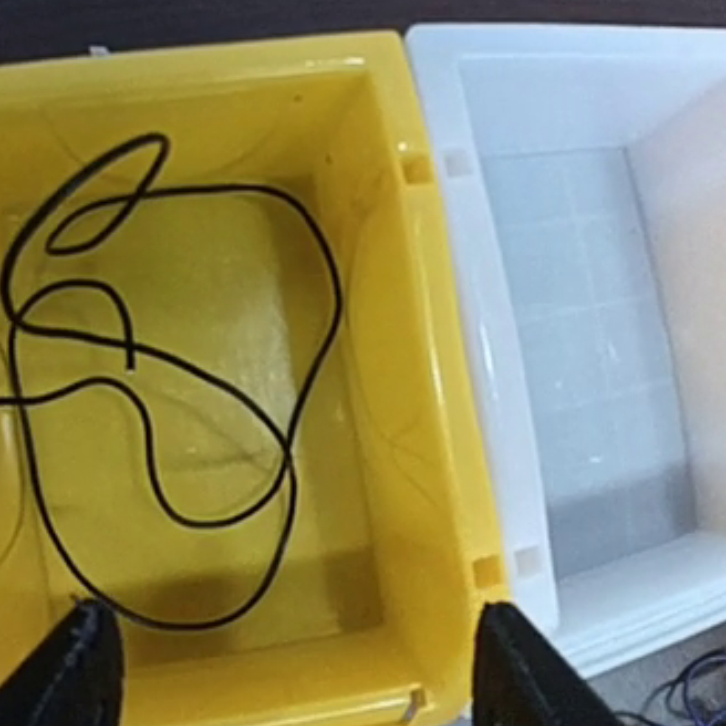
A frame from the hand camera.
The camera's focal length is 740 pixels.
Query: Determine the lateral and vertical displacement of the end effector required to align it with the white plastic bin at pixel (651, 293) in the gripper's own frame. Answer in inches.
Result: Right by 5.0 in and down by 1.1 in
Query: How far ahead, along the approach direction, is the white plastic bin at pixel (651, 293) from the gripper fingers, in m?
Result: 0.157 m
